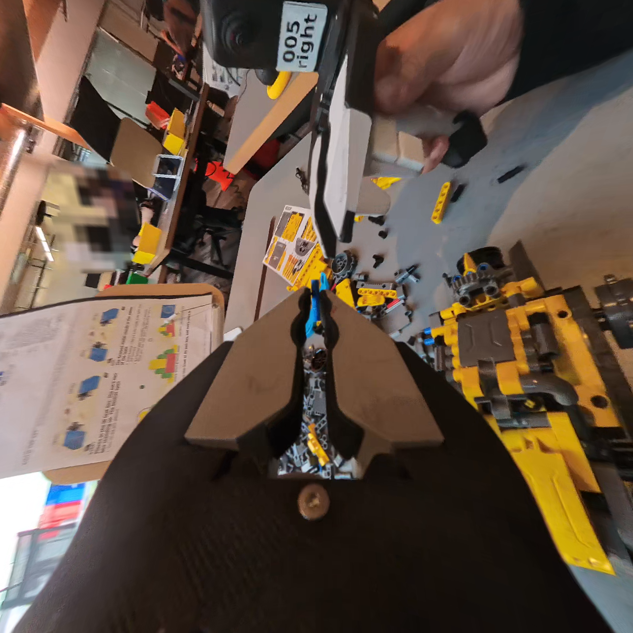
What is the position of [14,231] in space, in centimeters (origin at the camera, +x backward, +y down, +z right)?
(-482.3, -154.8, -549.4)

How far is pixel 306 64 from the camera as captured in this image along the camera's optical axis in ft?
0.655

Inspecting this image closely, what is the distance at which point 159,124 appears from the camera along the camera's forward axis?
4.064 meters

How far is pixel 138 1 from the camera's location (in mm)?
4873

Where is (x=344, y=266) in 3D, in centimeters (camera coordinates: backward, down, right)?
(-35.4, -6.7, 3.8)

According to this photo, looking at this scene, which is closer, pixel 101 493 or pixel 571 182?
pixel 101 493

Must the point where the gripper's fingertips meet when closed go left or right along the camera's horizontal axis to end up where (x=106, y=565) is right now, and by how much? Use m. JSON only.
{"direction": "left", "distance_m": 0.033}

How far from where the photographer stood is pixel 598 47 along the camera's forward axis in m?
0.177

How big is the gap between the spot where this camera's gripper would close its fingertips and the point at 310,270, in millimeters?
255

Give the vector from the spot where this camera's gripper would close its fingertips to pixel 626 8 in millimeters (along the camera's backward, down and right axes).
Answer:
(-8, -171, 188)

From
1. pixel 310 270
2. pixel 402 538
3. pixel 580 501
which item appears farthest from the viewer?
pixel 310 270

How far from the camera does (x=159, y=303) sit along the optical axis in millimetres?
516

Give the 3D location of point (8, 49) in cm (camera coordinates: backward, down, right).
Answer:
(-376.1, -377.4, -435.8)

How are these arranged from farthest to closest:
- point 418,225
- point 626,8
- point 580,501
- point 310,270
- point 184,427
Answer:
point 310,270, point 418,225, point 626,8, point 580,501, point 184,427

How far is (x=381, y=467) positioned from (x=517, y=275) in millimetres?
169

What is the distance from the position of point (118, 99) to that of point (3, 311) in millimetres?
4357

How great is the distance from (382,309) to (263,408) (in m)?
0.243

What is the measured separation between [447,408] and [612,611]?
19.2cm

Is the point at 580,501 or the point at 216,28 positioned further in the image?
the point at 216,28

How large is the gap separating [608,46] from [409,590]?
318 mm

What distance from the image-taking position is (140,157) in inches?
62.54

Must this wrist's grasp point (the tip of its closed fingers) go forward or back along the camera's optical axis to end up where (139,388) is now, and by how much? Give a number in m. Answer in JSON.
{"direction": "forward", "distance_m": 0.273}

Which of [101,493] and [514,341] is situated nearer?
[101,493]

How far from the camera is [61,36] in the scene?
14.862 feet

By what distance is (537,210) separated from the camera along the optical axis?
0.208 m

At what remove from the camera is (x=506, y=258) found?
21.7 cm

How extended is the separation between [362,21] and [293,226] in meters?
0.375
